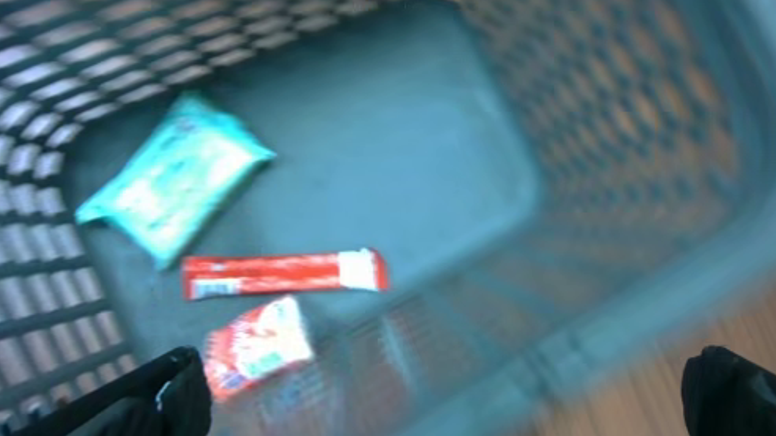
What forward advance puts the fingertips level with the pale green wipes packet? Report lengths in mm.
300
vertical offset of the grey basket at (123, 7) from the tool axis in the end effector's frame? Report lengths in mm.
up: 39
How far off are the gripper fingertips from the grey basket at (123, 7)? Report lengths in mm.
329
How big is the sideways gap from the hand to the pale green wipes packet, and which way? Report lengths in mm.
left: 200
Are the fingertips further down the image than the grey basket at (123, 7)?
yes
